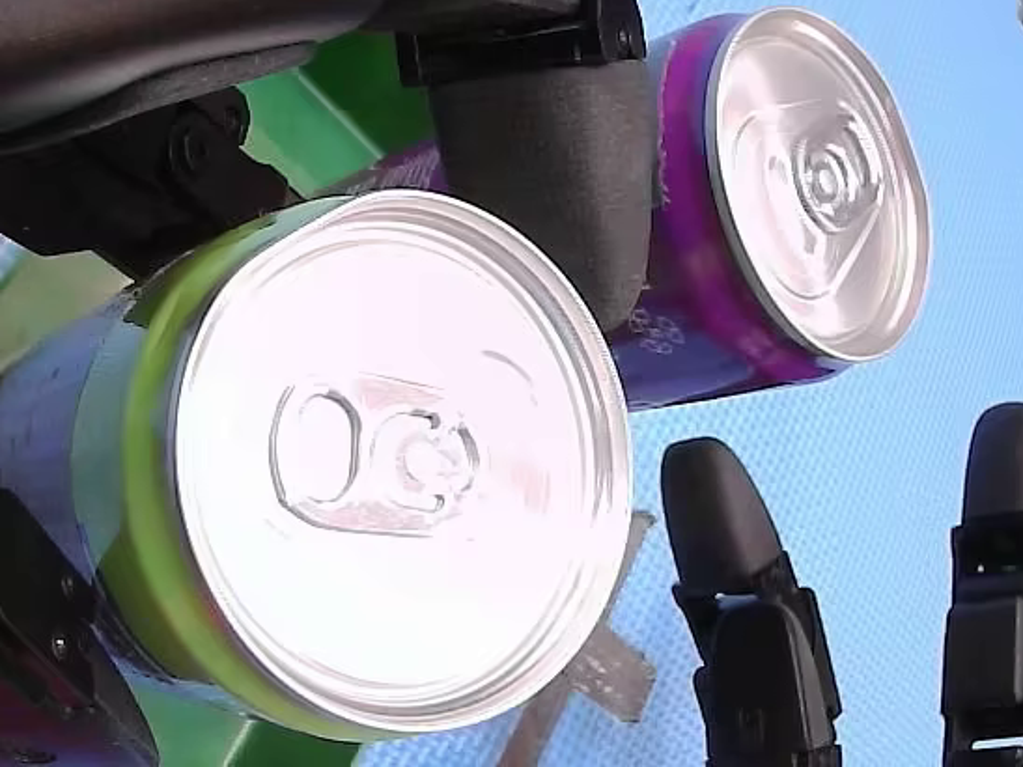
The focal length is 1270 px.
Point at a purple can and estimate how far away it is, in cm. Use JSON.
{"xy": [790, 224], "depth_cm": 16.6}
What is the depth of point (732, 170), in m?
0.158
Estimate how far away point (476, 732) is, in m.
0.293
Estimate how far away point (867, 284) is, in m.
0.176
